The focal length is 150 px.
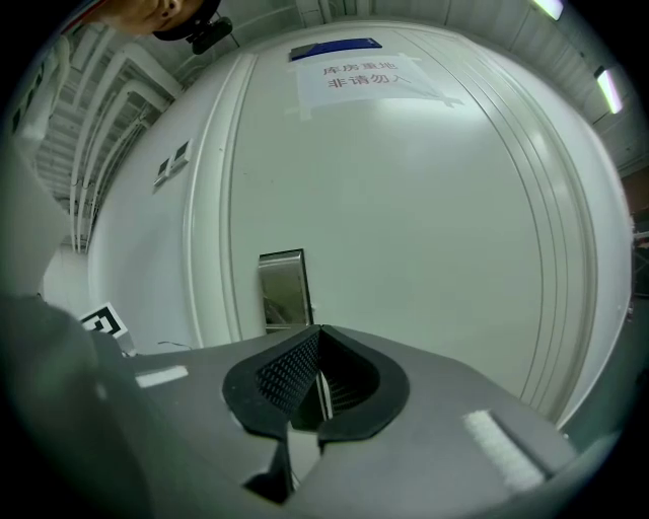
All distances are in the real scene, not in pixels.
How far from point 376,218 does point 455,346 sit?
0.217 meters

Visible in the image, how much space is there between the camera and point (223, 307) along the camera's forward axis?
226 mm

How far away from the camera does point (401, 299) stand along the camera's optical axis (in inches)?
7.12

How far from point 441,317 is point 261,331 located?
0.855ft

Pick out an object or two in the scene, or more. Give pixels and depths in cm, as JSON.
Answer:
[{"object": "lock plate", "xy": [282, 289], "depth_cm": 20.1}]

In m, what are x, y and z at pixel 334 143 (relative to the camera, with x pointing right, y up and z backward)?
(0.015, 0.179, -0.209)

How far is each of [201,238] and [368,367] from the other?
1.012 feet

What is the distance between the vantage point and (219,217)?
0.785 feet

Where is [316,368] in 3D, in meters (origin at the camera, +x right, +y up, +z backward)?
(-0.005, -0.081, -0.096)

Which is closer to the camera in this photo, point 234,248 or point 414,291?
point 414,291

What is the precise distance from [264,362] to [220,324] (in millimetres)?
231

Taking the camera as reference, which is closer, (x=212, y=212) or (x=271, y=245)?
(x=271, y=245)

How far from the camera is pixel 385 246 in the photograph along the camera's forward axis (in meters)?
0.188

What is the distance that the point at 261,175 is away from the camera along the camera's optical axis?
9.00 inches

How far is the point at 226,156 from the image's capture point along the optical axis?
0.818ft

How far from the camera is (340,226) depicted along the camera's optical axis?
200 mm

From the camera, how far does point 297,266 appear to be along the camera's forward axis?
7.90 inches

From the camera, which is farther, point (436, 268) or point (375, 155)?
point (375, 155)
